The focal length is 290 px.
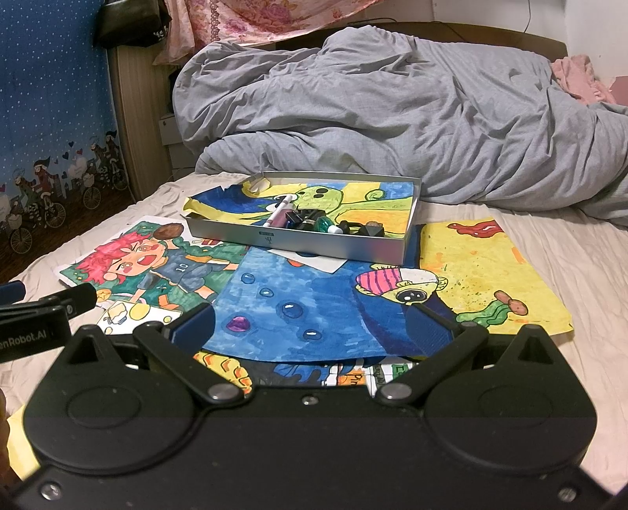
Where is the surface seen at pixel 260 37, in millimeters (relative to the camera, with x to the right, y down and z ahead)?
(-231, -884, 1043)

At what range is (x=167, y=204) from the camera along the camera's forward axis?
611 millimetres

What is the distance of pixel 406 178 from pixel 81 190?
44.06 inches

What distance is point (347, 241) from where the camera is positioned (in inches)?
12.77

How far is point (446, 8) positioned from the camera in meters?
0.891

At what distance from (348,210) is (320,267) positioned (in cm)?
16.4

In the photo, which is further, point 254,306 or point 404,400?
point 254,306

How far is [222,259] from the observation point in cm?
37.0

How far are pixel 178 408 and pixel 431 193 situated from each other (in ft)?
1.562

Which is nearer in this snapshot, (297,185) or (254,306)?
(254,306)

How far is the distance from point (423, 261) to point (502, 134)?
1.026 feet

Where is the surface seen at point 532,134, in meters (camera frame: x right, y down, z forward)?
(0.350, -0.168, 0.347)

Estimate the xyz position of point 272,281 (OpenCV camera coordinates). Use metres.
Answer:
(-0.045, 0.046, 0.318)

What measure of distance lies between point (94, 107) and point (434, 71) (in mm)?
1198

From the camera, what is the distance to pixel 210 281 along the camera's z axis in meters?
0.326

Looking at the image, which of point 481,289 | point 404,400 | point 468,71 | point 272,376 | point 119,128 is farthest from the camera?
point 119,128

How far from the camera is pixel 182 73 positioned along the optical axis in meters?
0.804

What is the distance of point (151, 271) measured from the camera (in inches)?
13.91

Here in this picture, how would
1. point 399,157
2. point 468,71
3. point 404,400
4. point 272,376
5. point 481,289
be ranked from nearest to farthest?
1. point 404,400
2. point 272,376
3. point 481,289
4. point 399,157
5. point 468,71

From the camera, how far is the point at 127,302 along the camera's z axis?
0.947 feet

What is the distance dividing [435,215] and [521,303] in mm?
225

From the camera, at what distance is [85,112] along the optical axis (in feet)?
2.619

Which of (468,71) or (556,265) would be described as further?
(468,71)
